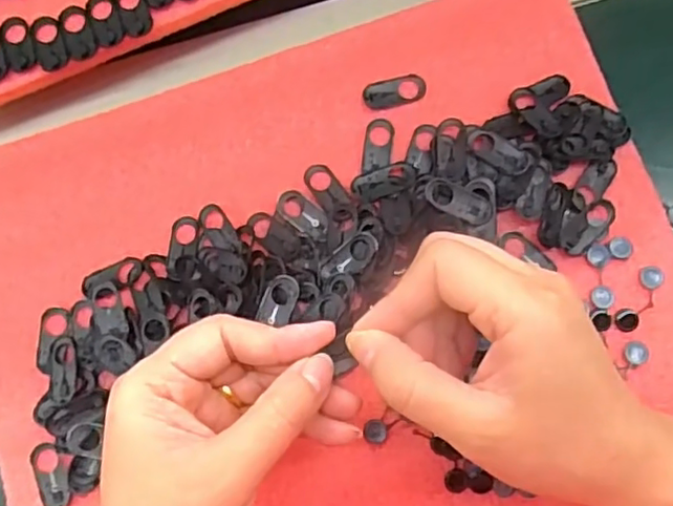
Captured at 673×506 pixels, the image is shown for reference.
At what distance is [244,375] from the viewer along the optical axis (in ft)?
0.889

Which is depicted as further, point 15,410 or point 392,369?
point 15,410

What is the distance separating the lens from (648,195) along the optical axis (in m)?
0.325

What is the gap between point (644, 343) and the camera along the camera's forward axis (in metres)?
0.309

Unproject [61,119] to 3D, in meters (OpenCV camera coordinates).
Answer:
(-0.142, -0.069, 0.341)

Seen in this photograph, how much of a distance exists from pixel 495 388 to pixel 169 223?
181 mm

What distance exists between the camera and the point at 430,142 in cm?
32.9

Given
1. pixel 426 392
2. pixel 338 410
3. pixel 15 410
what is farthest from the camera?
pixel 15 410

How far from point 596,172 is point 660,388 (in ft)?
0.349

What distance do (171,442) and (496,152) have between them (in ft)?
0.656

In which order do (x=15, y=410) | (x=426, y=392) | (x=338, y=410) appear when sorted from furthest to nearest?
(x=15, y=410), (x=338, y=410), (x=426, y=392)

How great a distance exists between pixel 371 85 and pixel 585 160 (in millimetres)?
112

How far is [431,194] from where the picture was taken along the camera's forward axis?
1.038ft

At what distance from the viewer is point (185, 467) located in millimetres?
222

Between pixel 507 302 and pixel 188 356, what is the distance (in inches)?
4.62

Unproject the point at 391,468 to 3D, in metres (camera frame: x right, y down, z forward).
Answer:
(0.025, 0.100, 0.304)

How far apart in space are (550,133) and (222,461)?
0.216 metres

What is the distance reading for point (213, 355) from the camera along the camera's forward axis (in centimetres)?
24.8

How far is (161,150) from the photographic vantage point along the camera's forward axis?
13.21 inches

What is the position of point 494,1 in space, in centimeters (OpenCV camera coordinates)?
(8.2, -13.0, 34.2)

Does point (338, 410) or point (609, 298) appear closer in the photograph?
point (338, 410)

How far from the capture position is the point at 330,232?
1.050 ft

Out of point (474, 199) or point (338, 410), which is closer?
point (338, 410)
